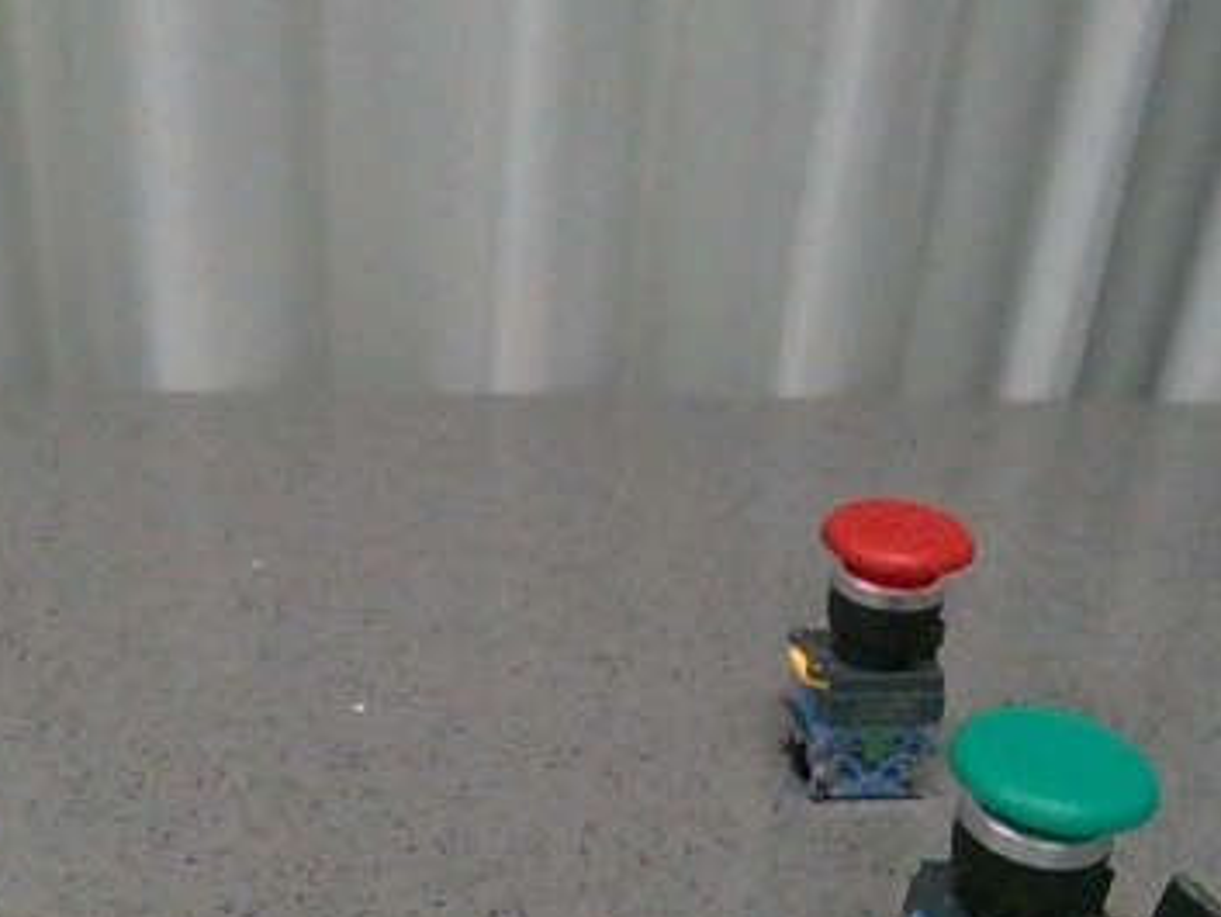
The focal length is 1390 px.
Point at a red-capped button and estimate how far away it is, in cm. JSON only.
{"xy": [890, 545], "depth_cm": 34.4}
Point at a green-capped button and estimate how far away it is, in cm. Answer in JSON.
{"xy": [1060, 773], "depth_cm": 26.1}
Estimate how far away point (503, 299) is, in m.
0.639
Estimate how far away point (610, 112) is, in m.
0.610
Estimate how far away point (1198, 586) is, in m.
0.497
